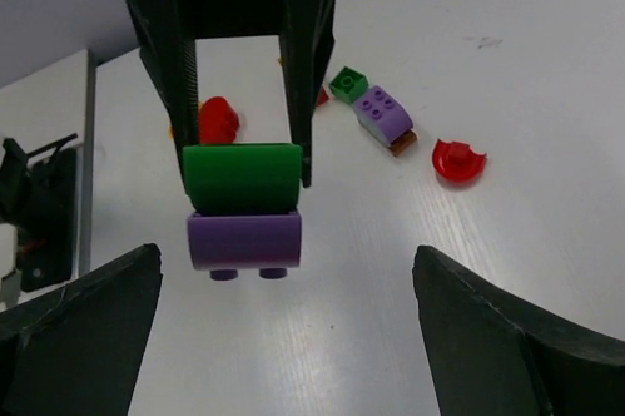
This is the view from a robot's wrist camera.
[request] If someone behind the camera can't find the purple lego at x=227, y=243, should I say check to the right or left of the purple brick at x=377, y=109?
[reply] left
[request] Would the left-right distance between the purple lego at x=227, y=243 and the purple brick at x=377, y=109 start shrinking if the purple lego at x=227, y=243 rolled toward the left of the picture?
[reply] no
